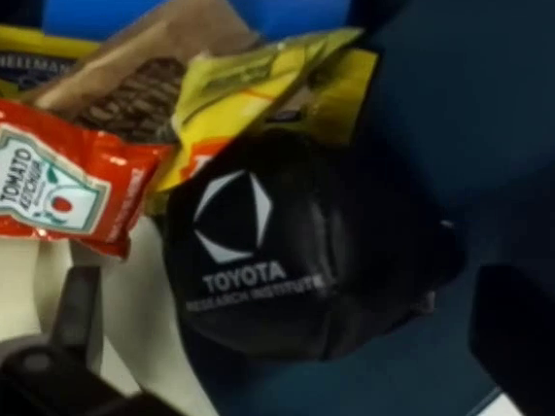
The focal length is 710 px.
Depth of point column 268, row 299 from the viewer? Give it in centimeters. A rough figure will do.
15
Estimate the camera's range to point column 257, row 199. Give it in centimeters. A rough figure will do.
15
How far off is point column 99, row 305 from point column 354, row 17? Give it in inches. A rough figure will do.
3
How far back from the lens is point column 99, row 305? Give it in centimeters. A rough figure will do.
14
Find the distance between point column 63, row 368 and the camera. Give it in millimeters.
108
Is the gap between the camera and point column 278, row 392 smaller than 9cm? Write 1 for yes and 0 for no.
0
